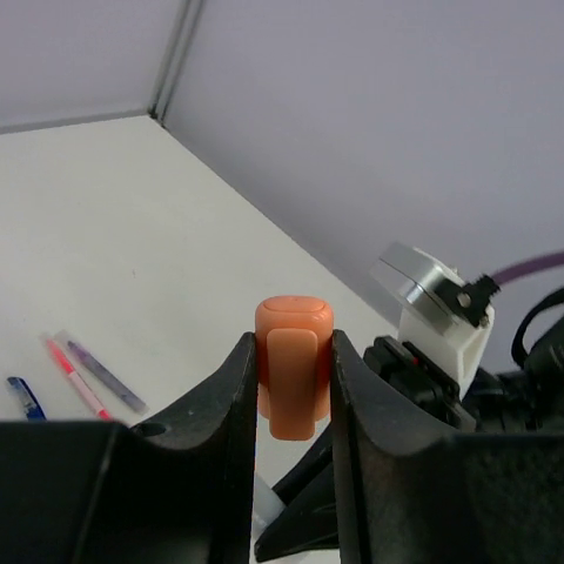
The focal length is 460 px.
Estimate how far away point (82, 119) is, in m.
0.751
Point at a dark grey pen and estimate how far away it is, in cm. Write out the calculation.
Position in the image: (99, 370)
Endpoints: (67, 342), (143, 411)
Size in the image = sqrt((143 - 67)^2 + (411 - 342)^2) = 103 px
Actual size ≈ 10.3 cm
Depth = focal length * actual size / size in the image = 460 * 10.3 / 103 = 46.0 cm
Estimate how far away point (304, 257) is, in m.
0.763
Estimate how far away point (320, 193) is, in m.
0.805
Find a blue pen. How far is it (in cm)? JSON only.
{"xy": [31, 408], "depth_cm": 39.9}
